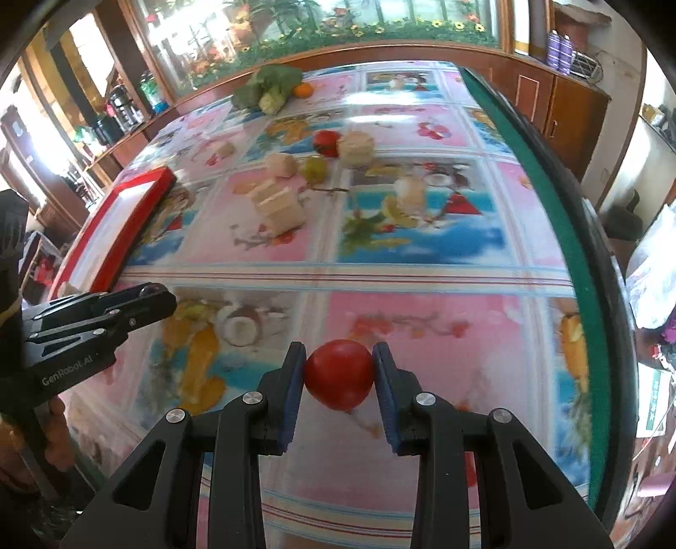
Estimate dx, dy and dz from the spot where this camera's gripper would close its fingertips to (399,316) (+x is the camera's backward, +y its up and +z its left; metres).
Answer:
(-0.017, 0.017, -0.035)

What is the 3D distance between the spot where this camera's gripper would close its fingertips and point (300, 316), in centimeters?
4.1

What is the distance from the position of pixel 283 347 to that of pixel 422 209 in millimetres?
139

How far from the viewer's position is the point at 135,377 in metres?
0.157

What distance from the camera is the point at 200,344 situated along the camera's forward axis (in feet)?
0.535

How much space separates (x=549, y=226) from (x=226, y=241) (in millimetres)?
273

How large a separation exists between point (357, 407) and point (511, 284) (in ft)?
0.394

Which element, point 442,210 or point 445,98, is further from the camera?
point 445,98

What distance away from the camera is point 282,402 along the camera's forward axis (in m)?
0.075

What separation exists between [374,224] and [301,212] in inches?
2.19

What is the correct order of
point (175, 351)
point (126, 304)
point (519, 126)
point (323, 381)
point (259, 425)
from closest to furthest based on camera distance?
point (259, 425)
point (323, 381)
point (126, 304)
point (175, 351)
point (519, 126)

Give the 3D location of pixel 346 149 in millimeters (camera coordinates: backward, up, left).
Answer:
(-210, 117, -9)

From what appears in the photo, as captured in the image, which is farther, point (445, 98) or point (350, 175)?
point (445, 98)

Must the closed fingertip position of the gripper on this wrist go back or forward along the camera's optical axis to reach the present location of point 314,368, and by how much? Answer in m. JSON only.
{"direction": "back", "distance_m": 0.027}

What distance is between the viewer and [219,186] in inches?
10.32

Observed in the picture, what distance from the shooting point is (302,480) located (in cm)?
10.5

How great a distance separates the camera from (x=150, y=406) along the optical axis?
5.59 inches

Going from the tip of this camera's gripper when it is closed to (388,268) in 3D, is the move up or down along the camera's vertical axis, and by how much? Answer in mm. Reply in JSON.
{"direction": "up", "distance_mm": 45}

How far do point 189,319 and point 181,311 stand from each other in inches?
0.59

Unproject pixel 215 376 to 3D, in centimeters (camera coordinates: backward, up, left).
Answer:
(-14.8, -6.2, 7.9)

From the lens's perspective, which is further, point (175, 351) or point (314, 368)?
point (175, 351)

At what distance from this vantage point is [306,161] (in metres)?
0.212

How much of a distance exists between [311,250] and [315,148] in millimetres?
120

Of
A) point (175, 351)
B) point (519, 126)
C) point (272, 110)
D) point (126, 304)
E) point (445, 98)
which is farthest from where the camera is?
point (272, 110)

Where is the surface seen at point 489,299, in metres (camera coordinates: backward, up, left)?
(-0.138, -0.011, -0.093)

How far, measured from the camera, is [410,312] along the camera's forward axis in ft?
0.479

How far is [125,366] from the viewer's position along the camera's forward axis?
0.541 ft
